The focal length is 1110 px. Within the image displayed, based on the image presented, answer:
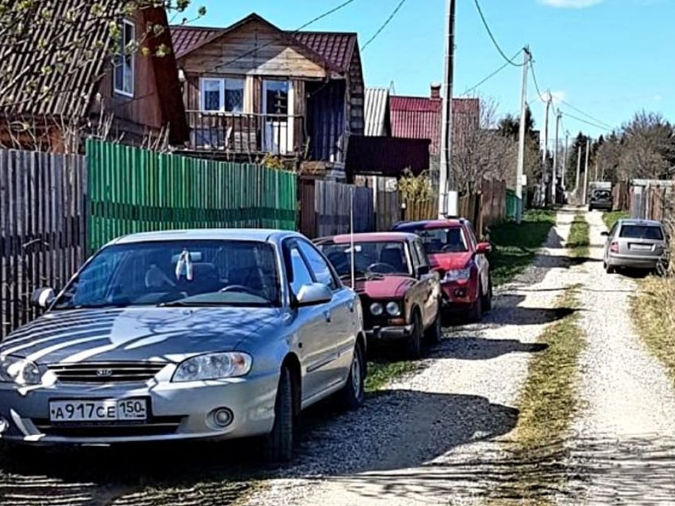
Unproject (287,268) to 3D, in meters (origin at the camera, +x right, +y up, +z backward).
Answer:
(-0.38, -0.12, -8.36)

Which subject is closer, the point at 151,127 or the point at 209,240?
the point at 209,240

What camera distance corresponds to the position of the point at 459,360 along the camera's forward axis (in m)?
13.1

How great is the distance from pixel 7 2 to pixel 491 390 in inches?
240

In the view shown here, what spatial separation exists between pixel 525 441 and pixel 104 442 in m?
3.30

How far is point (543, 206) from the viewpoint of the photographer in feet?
260

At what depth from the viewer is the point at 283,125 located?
3083 centimetres

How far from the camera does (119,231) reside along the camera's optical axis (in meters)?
11.2

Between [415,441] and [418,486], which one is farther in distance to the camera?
[415,441]

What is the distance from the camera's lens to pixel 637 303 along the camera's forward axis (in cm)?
2058

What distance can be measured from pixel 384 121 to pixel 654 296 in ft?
97.7

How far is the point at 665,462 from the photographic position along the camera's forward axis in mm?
7729

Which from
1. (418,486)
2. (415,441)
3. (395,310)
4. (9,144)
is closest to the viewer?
(418,486)

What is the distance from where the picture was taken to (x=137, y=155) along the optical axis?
11759mm

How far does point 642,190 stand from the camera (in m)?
47.9

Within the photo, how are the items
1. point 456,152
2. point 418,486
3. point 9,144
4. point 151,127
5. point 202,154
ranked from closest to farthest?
point 418,486 → point 9,144 → point 151,127 → point 202,154 → point 456,152

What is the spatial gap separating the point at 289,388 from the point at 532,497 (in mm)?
1800

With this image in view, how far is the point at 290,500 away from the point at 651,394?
5.31 meters

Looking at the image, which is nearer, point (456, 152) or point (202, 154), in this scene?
point (202, 154)

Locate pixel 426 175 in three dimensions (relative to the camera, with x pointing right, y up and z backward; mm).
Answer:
(2786, 2404, -34502)

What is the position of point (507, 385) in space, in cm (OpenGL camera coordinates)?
(172, -134, -1118)

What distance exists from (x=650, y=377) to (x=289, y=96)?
22.9m

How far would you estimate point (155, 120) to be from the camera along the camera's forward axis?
80.8 feet
